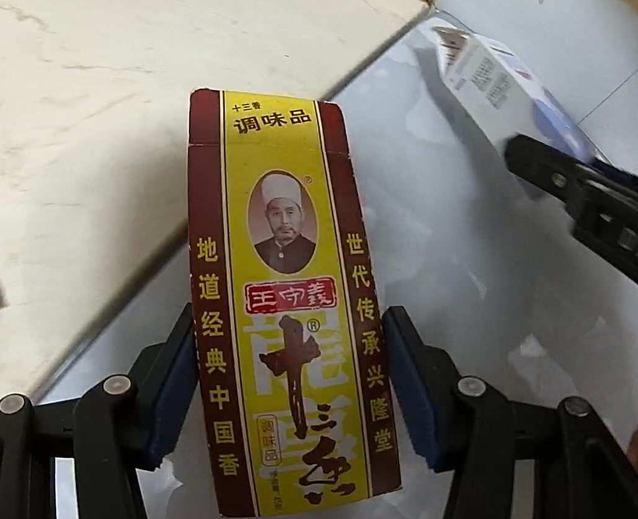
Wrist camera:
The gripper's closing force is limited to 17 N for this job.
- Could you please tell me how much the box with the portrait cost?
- I can't tell its price from the photo
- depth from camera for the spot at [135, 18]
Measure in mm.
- 168 millimeters
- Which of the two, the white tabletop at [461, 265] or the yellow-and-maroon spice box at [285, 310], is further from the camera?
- The white tabletop
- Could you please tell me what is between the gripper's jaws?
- A yellow and maroon box with Chinese writing is between the gripper's jaws.
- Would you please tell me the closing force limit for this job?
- The closing force limit for this job is 17 N.
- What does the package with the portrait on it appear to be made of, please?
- Thin printed cardboard
